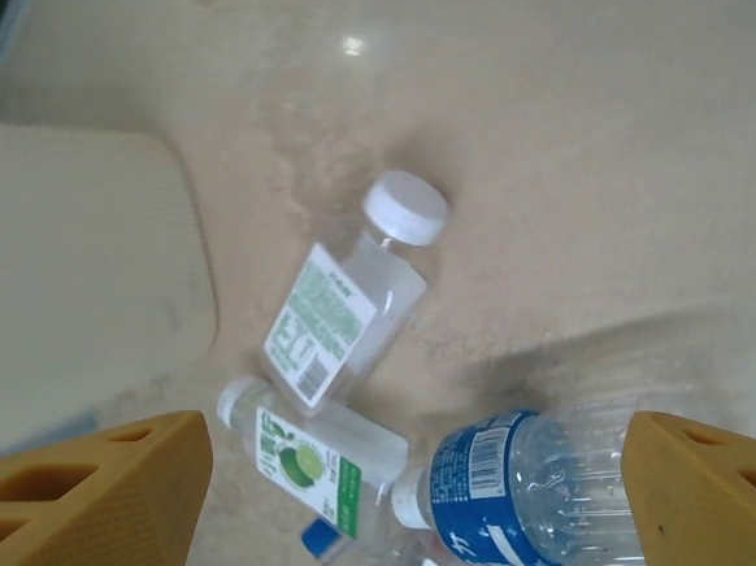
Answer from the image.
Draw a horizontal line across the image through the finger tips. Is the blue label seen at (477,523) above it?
No
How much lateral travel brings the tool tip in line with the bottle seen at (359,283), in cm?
Left: 3.0 centimetres
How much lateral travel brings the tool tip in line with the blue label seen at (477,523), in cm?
Right: 2.6 centimetres
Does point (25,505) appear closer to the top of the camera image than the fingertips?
No
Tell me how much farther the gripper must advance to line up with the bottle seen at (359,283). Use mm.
Approximately 160 millimetres
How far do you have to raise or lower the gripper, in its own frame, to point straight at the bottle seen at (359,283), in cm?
Down: 6.2 centimetres
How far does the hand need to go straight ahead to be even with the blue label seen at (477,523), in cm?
Approximately 7.2 centimetres
